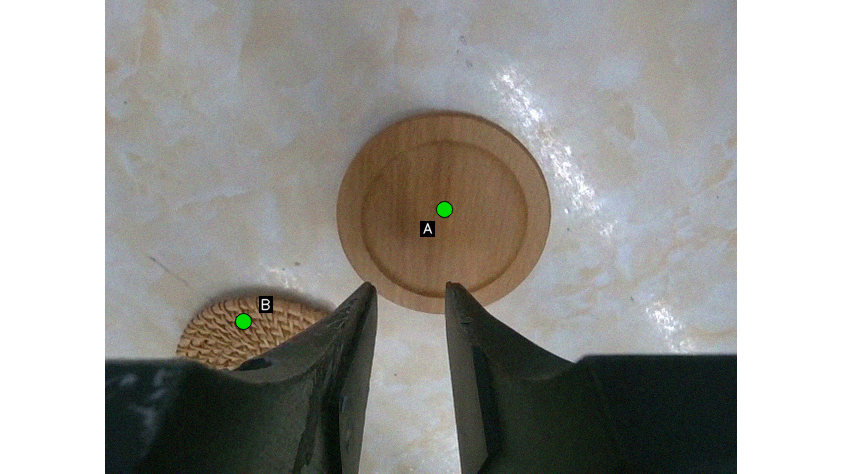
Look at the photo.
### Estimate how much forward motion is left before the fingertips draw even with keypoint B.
0.9 cm

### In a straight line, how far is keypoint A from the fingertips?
3.8 cm

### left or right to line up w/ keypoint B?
Left

